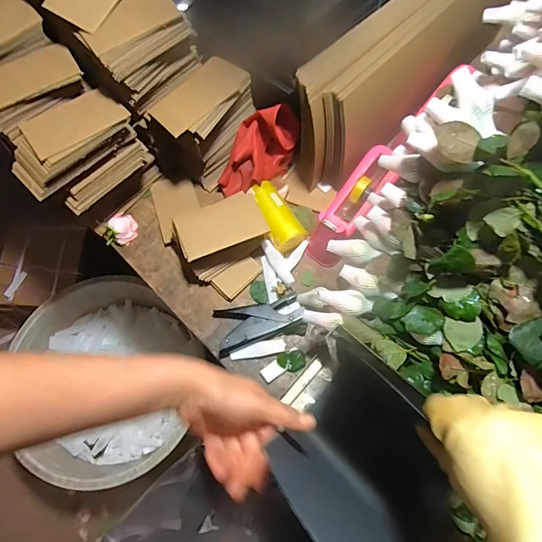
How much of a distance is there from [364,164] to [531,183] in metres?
0.29

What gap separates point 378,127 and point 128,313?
0.93m

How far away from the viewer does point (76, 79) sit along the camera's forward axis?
588 mm

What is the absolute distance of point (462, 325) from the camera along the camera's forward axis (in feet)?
1.57

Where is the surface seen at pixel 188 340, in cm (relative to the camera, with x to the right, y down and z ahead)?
(-24.7, 20.7, 117.4)

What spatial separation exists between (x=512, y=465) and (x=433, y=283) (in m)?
0.24

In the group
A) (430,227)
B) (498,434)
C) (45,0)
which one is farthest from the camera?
(45,0)

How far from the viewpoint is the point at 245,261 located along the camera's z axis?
2.228 feet

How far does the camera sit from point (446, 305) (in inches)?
18.89

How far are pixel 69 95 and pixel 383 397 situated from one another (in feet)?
2.11

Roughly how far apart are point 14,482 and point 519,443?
157.6 centimetres

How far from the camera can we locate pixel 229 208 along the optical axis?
2.192 feet

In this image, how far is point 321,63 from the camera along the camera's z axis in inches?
22.29

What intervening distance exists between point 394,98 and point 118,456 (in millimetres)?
1113

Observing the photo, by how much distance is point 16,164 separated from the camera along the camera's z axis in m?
0.60

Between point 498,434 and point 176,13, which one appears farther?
point 176,13

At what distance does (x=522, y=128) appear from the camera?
38.2 centimetres

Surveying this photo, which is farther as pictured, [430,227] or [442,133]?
[430,227]

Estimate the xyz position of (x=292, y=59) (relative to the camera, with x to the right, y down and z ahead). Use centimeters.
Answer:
(3.1, -30.4, 56.4)

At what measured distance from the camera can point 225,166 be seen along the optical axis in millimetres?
720

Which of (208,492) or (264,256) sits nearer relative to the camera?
(208,492)

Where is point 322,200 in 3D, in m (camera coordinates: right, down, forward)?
(0.096, -0.132, 0.730)

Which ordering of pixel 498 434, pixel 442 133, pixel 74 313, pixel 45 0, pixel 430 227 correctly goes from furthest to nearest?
1. pixel 74 313
2. pixel 45 0
3. pixel 430 227
4. pixel 442 133
5. pixel 498 434
